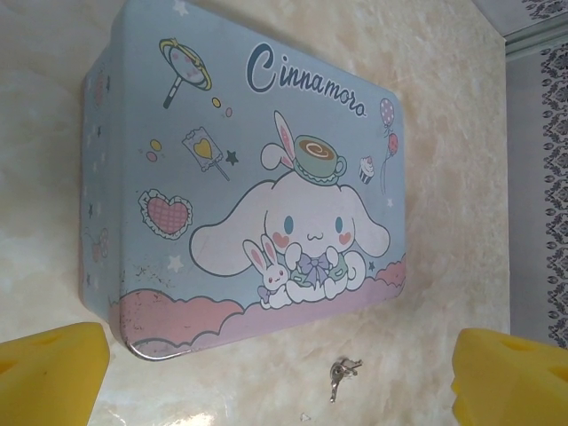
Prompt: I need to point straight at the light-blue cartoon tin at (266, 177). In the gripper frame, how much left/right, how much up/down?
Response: left 0.6 cm / up 2.1 cm

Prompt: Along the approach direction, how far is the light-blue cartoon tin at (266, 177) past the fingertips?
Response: approx. 7.3 cm

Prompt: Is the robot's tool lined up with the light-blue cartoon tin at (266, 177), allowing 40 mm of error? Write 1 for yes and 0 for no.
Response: 1

